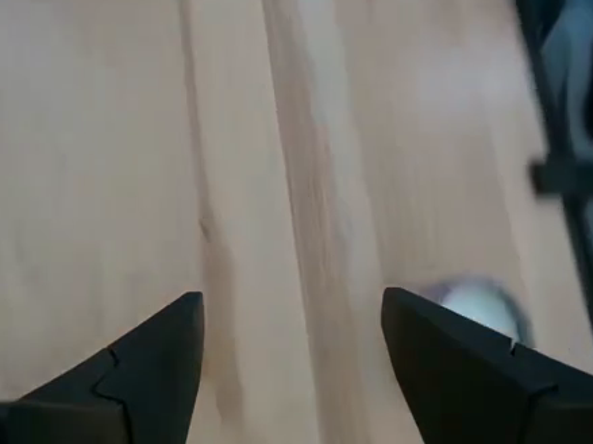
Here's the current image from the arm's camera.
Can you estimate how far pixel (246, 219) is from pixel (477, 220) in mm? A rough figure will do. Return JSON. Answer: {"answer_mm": 138}
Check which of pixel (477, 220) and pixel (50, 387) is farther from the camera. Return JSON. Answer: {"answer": "pixel (477, 220)"}
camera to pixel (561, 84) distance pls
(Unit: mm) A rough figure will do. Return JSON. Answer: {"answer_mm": 317}
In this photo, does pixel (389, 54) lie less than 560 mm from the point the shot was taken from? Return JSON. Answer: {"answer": true}
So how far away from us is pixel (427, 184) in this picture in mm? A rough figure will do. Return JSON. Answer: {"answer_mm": 255}
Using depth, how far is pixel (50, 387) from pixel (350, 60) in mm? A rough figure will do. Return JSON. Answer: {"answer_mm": 237}
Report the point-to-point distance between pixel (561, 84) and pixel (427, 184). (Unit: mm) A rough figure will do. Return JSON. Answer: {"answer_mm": 142}
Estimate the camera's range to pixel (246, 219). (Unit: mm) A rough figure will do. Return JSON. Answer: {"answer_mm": 210}
